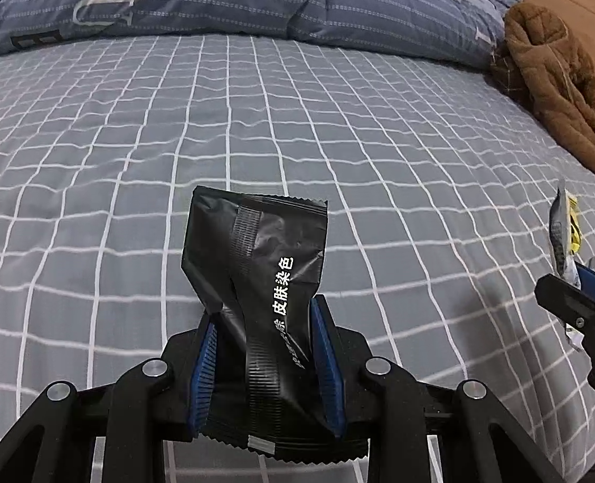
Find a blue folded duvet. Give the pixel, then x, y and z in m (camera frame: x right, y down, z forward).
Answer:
(189, 1), at (-0.201, -0.474, 0.485)

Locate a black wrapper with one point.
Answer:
[263, 275]

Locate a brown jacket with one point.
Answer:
(574, 101)

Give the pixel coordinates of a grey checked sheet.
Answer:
[110,149]

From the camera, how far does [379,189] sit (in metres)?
0.304

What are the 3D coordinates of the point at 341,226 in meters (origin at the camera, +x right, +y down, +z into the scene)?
(0.036, -0.012, 0.263)

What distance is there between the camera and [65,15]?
1.435ft

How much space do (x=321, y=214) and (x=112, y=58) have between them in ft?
1.831

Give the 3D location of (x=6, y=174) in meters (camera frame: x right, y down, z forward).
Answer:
(-0.292, -0.066, 0.225)

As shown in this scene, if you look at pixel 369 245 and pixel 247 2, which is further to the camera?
pixel 247 2

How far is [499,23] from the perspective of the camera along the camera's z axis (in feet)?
2.250

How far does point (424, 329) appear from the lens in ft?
0.714

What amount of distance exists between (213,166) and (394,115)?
297 millimetres

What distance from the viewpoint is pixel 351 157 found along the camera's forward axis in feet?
1.096

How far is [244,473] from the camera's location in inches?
5.44

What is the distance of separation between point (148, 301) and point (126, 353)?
0.039 metres

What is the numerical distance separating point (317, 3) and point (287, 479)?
74.4 centimetres

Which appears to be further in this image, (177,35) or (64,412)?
(177,35)

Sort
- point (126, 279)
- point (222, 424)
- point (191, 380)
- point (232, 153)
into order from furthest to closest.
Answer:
point (232, 153)
point (126, 279)
point (222, 424)
point (191, 380)

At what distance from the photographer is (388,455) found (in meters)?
0.052

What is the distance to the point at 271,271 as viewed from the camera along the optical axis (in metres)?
0.126
